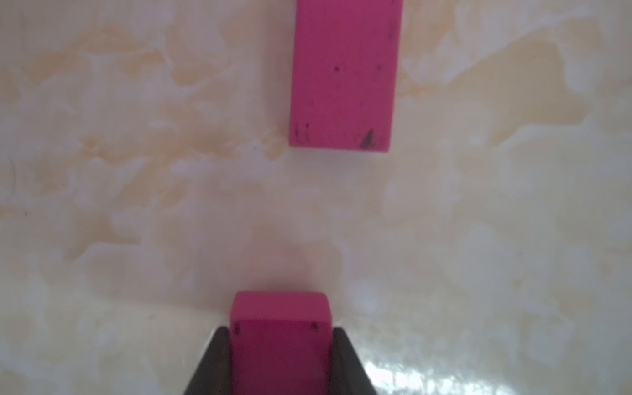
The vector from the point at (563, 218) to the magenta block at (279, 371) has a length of 9.9 centimeters.
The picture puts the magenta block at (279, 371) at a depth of 8.3 centimeters.
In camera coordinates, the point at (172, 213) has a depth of 10.0 centimeters.
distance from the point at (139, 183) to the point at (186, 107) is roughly 2.9 centimeters
